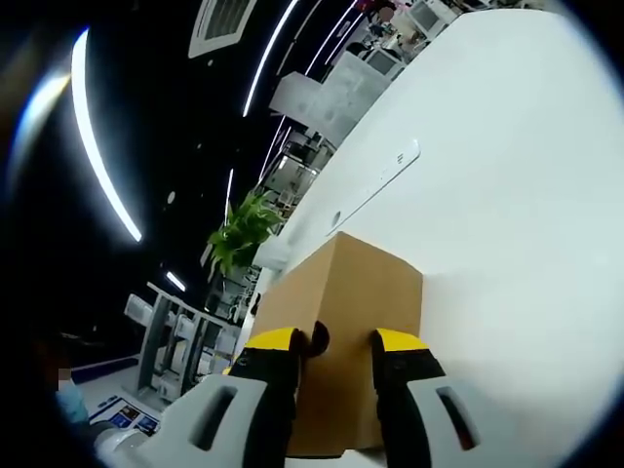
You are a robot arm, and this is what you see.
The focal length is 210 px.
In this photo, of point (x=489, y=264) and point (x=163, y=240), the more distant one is point (x=163, y=240).
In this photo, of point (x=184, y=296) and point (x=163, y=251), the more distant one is point (x=184, y=296).
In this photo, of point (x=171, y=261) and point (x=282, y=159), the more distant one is point (x=282, y=159).
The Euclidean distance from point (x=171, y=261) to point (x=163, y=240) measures 2.2 feet.
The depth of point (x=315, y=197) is 2.9 feet.
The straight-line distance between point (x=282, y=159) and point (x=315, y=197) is 17.2 feet.
